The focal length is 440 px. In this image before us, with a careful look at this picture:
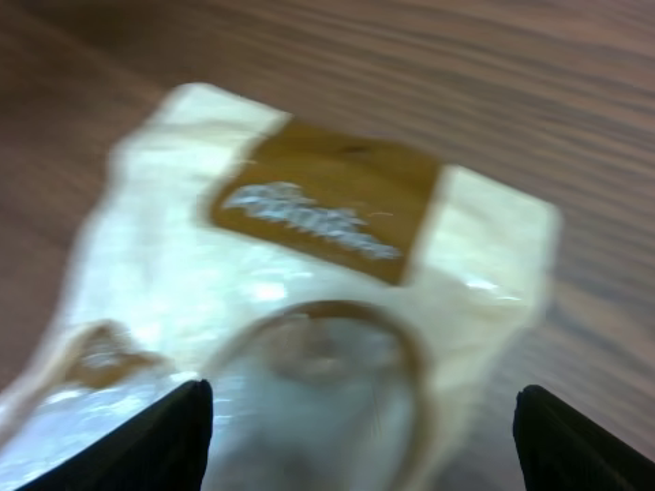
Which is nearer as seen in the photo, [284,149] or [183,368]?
[183,368]

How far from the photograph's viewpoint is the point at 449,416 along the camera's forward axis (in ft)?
0.467

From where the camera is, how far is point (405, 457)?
140 mm

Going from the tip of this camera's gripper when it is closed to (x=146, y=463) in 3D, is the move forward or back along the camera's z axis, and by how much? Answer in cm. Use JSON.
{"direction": "back", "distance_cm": 2.3}

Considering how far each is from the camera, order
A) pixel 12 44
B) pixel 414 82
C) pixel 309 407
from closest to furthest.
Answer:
pixel 309 407 → pixel 414 82 → pixel 12 44

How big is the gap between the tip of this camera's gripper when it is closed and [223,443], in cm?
5.7

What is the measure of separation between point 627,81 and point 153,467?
21.3cm

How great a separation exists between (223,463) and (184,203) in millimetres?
81

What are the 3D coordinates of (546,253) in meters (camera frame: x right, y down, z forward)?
(0.080, 0.003, 0.155)

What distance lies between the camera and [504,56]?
0.183 metres

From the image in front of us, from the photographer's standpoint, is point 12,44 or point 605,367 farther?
point 12,44

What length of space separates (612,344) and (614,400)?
0.060ft

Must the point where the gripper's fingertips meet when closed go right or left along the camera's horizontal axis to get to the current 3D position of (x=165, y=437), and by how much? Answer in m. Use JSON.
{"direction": "left", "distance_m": 0.035}

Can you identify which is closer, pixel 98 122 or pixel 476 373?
pixel 476 373

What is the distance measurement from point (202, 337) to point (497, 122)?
0.137m

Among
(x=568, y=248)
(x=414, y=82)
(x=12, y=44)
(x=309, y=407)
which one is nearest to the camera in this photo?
(x=309, y=407)

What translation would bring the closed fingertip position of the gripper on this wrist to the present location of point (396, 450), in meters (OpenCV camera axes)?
(0.014, 0.031, 0.045)

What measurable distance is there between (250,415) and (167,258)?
56mm

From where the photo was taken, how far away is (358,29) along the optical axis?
194 millimetres

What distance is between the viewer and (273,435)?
0.432 feet

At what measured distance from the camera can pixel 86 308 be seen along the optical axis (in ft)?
0.522

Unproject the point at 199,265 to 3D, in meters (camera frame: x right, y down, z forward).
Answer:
(-0.040, 0.006, 0.143)

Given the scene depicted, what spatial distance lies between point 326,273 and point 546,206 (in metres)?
0.090

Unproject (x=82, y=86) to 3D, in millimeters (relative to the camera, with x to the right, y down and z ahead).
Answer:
(-103, -67, 195)

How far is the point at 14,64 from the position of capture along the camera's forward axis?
201mm

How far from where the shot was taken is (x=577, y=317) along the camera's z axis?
14.7 cm

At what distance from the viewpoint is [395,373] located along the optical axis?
0.463ft
